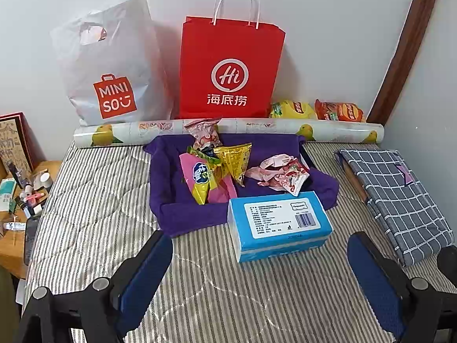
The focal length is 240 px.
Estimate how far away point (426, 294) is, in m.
0.061
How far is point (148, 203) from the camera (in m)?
0.408
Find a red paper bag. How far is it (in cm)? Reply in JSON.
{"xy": [231, 72], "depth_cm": 51.0}
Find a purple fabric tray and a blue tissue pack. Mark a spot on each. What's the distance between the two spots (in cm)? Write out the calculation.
Purple fabric tray: at (170, 205), depth ~ 36.5 cm
Blue tissue pack: at (280, 225), depth ~ 35.7 cm
Gap across the image ~ 17.6 cm
Depth gap = 36.5 - 35.7 = 0.8 cm
Total distance = sqrt(gap across the image**2 + depth gap**2) = sqrt(17.6**2 + 0.8**2) = 17.6 cm
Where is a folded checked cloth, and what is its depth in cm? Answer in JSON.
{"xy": [398, 198], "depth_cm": 51.5}
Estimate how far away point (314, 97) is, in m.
0.751
